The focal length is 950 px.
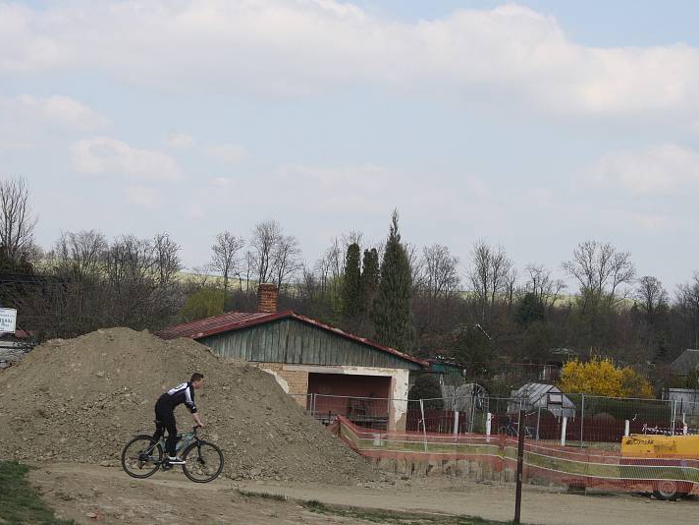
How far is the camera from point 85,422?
2300cm

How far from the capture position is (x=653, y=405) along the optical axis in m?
47.3

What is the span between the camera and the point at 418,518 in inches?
691

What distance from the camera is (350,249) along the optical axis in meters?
77.3

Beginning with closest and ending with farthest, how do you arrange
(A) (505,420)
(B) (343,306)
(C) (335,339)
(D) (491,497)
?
(D) (491,497), (C) (335,339), (A) (505,420), (B) (343,306)

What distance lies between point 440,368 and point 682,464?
38624 millimetres

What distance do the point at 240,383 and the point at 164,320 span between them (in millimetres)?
12461

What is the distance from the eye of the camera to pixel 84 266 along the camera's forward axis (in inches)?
1907

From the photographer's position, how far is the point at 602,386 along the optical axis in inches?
2279

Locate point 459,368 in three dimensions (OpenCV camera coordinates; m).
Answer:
(7.20, 6.88, 62.03)

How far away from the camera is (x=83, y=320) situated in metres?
35.0

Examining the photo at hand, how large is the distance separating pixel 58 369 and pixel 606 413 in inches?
1163

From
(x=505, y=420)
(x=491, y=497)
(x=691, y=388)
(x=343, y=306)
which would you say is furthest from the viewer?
(x=343, y=306)

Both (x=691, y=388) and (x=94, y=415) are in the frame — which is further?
(x=691, y=388)

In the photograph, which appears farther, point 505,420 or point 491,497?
point 505,420

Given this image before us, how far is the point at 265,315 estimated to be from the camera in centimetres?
3387

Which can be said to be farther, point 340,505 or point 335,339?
point 335,339

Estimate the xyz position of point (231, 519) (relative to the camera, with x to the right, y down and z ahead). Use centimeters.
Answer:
(-184, 400, 1482)

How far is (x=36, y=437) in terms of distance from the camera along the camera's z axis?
22.5 m

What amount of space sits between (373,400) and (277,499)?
18.0 meters

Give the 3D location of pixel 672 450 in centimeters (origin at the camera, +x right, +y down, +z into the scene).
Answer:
(884, 514, 2598)

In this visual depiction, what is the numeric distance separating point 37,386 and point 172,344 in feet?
13.4

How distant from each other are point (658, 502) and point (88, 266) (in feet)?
132
